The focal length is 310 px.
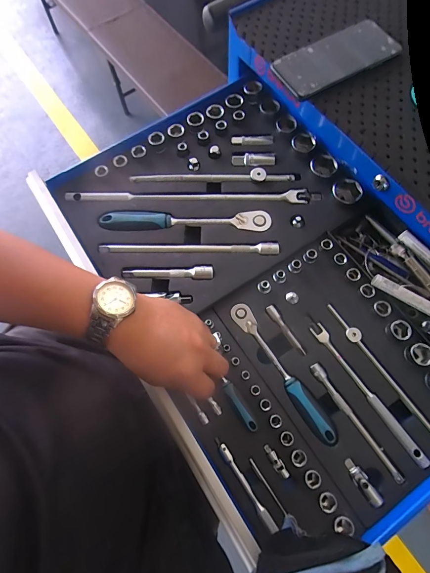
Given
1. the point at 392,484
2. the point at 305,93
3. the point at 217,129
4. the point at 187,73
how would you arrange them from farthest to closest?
1. the point at 187,73
2. the point at 217,129
3. the point at 305,93
4. the point at 392,484

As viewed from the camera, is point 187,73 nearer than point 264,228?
No

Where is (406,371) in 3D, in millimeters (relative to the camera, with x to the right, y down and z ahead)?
(226, 100, 362)

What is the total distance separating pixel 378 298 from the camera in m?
0.383

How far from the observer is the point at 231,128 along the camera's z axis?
18.70 inches

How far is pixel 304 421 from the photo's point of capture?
1.141ft

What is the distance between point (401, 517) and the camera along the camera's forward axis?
0.987 feet

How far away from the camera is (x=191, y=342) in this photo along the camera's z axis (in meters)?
0.292

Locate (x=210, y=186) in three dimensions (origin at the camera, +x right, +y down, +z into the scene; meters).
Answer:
(-0.006, -0.149, 0.456)

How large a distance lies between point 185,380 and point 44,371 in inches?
5.86

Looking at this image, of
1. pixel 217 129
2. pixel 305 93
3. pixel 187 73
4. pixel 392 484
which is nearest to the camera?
pixel 392 484

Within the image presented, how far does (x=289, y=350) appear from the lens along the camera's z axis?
14.84 inches

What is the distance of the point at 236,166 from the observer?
46.4cm

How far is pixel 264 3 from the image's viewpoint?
1.471 ft

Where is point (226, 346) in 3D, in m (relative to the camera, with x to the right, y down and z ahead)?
(0.014, 0.072, 0.368)

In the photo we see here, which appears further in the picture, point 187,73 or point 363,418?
point 187,73

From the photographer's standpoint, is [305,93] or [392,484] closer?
[392,484]

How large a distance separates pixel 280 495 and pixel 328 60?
1.724 feet

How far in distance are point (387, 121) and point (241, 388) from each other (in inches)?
14.47

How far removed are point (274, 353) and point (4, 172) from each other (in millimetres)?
1873

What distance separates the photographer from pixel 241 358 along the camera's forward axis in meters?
0.370

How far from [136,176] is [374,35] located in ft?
1.234

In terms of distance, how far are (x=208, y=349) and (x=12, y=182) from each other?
1820 mm
